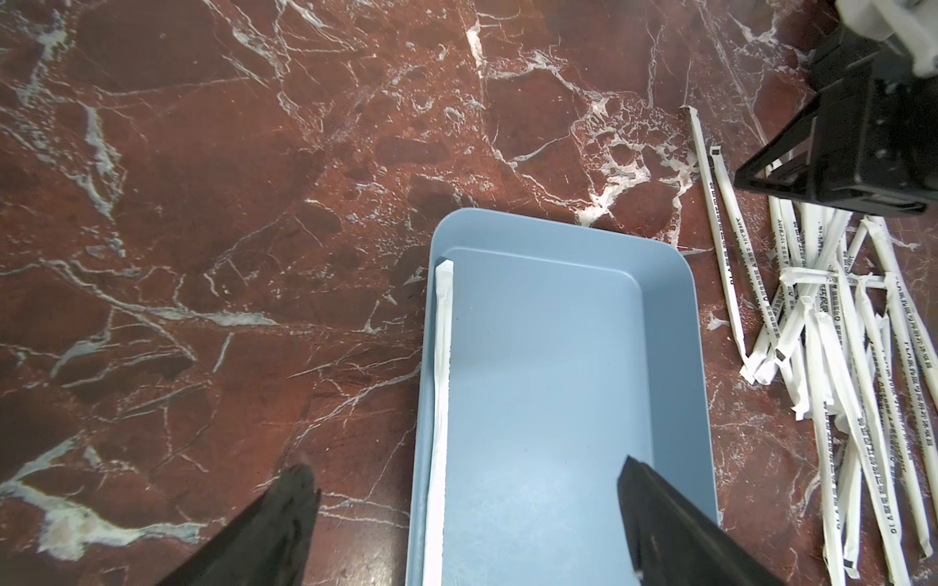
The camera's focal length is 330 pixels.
With respect to the fingers, the storage box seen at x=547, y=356 is located on the right.
The axial distance from the jaws to the storage box is 123 millimetres.
